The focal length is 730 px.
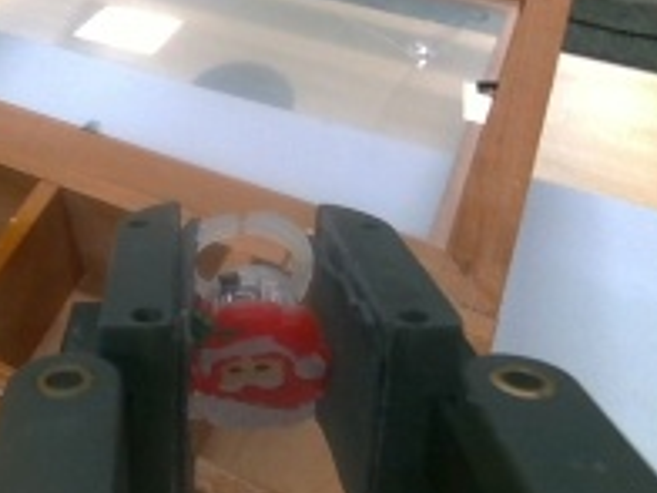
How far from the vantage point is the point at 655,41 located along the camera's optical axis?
4.677ft

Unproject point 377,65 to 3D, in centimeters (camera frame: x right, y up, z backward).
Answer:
(1.8, 7.3, -29.8)

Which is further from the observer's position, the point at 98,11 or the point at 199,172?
the point at 98,11

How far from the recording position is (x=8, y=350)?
20.8 cm

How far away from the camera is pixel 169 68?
0.991ft

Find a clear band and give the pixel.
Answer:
[286, 236]

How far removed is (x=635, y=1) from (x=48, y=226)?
4.934 ft

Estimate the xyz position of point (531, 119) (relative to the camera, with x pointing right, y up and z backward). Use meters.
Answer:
(0.066, 0.043, -0.262)

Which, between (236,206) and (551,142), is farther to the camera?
(551,142)

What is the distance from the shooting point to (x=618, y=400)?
242mm

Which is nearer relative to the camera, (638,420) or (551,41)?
(638,420)

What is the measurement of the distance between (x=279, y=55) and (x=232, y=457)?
16.9 centimetres

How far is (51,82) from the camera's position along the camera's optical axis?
0.294 m

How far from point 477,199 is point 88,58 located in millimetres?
176

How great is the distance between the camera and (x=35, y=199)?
0.203 m

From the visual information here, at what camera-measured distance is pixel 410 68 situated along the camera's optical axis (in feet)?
0.968

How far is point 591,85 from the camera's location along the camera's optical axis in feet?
1.175
